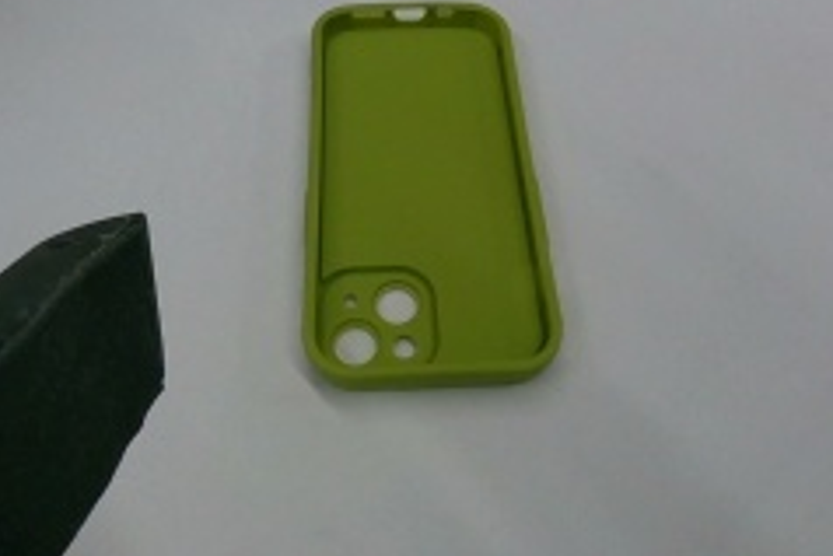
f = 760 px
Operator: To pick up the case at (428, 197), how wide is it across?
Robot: 8 centimetres
